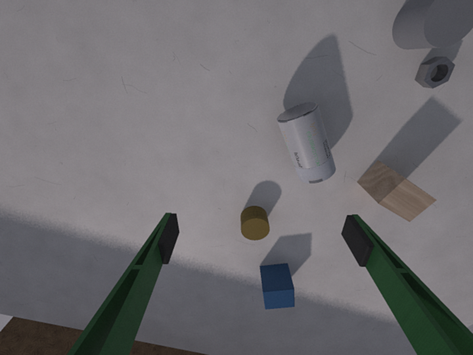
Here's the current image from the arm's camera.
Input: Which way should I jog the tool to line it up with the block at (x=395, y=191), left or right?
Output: Right
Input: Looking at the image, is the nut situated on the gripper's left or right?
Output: Right
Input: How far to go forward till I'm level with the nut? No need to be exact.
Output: 11 centimeters
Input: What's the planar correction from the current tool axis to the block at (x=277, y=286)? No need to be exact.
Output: Right by 4 centimeters and down by 17 centimeters
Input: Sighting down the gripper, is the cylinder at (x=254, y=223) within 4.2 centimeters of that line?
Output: No
